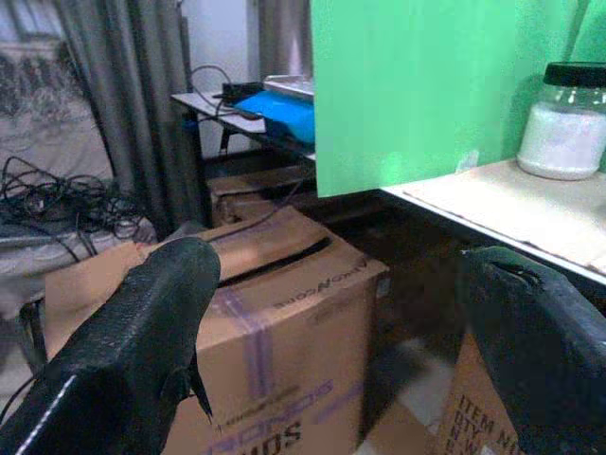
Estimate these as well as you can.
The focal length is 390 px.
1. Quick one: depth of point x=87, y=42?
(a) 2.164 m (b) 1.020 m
(b)
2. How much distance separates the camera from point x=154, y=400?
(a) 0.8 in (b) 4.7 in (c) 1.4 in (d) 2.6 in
(d)
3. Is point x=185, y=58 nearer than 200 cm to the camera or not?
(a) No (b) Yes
(b)
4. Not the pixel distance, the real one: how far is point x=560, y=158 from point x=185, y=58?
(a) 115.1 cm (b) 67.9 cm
(a)
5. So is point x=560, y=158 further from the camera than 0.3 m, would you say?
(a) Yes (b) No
(a)
